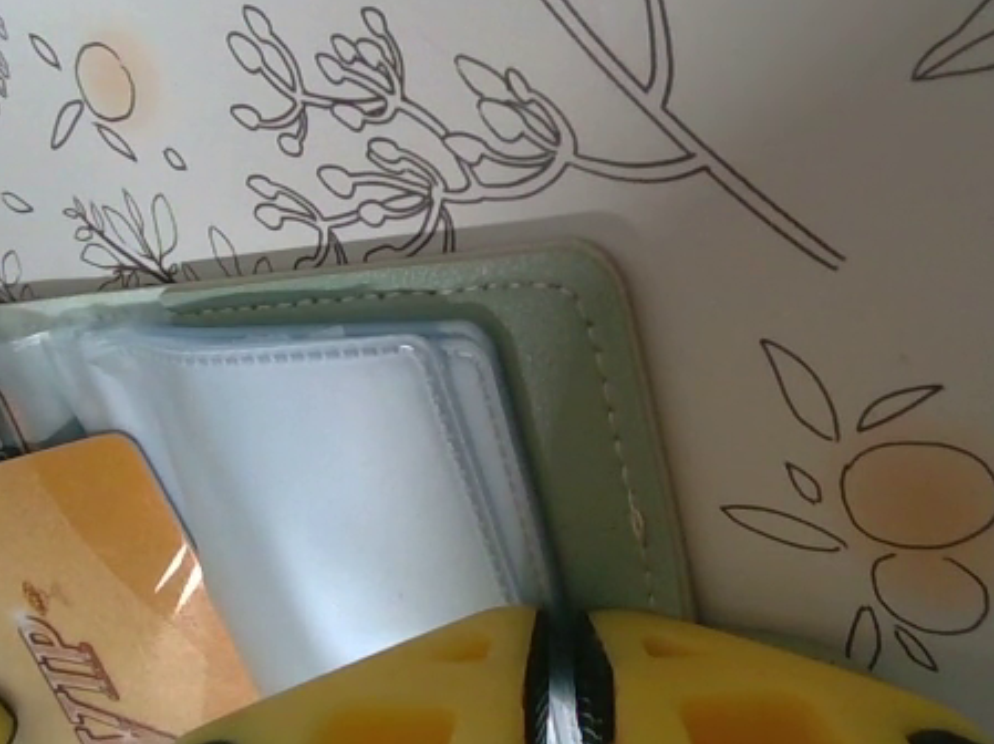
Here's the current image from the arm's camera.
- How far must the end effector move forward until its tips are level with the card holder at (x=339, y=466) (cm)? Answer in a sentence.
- Measured along the approach axis, the fingertips are short of the card holder at (x=339, y=466) by 1 centimeter.
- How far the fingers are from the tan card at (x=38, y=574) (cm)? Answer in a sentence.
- Measured from the fingertips, the tan card at (x=38, y=574) is 8 centimeters away.
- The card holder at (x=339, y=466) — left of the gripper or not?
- Yes.
